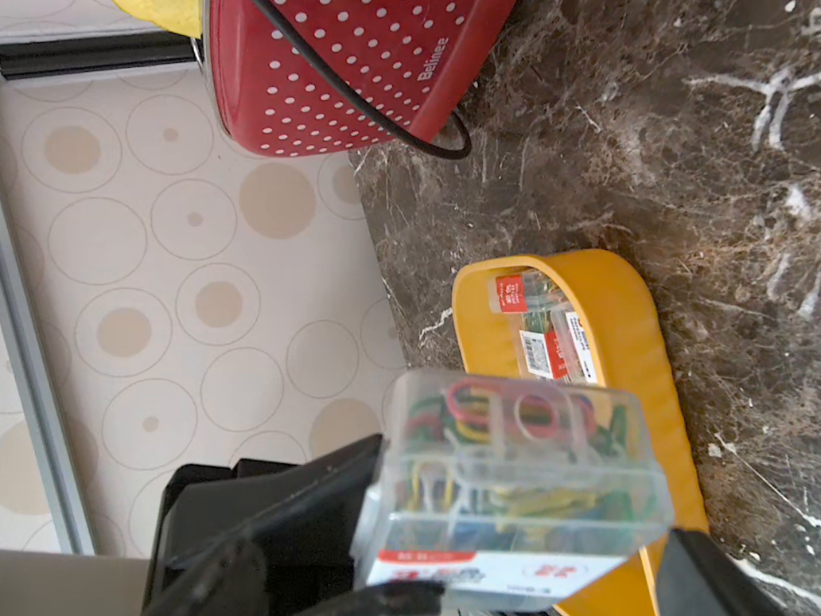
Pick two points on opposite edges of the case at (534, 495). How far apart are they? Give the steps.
Real size ≈ 5.6 cm
Opposite edges: (376, 473), (674, 515)
Apparent size = √((674 − 376)² + (515 − 473)²) = 301 px
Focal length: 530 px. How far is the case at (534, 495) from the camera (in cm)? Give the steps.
Distance = focal length × real size / apparent size = 530 × 5.6 / 301 = 9.9 cm
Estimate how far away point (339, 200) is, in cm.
80.9
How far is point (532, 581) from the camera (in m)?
0.110
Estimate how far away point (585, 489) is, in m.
0.095
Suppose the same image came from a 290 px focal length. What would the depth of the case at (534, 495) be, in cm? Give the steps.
Distance = focal length × real size / apparent size = 290 × 5.6 / 301 = 5.4 cm
